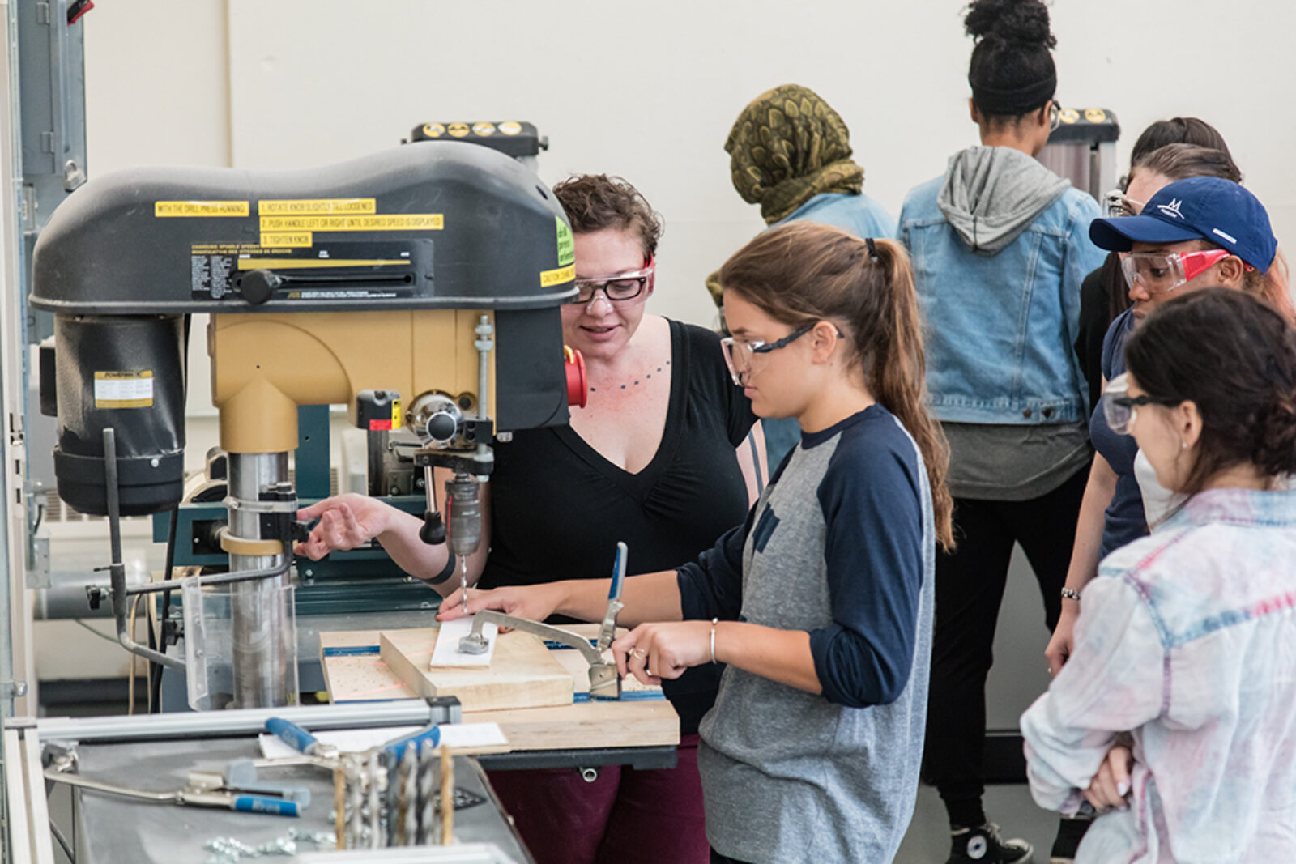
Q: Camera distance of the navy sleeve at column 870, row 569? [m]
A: Close to 2.490 meters.
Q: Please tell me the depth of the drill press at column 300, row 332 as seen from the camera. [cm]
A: Maybe 245.2 centimeters.
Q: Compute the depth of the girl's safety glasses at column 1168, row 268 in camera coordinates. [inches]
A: The camera is 125.6 inches from the girl's safety glasses at column 1168, row 268.
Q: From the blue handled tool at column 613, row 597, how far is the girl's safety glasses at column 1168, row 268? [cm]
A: They're about 107.5 centimeters apart.
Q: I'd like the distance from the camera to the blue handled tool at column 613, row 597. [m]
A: Approximately 2.719 meters.
